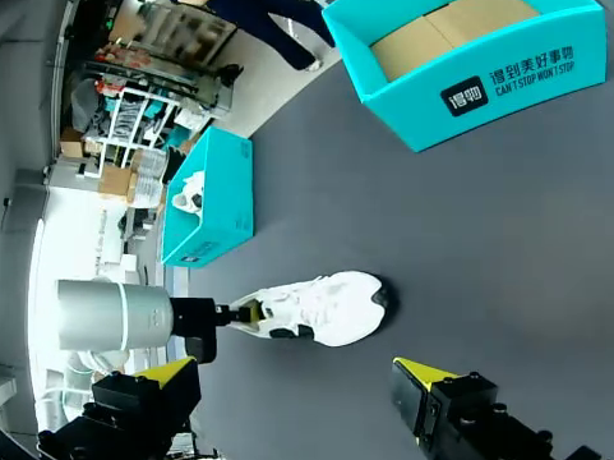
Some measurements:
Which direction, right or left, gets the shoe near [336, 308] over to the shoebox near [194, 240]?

left

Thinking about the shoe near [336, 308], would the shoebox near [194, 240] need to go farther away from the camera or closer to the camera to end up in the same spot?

closer

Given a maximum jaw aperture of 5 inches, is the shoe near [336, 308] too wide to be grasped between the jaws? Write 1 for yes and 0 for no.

0

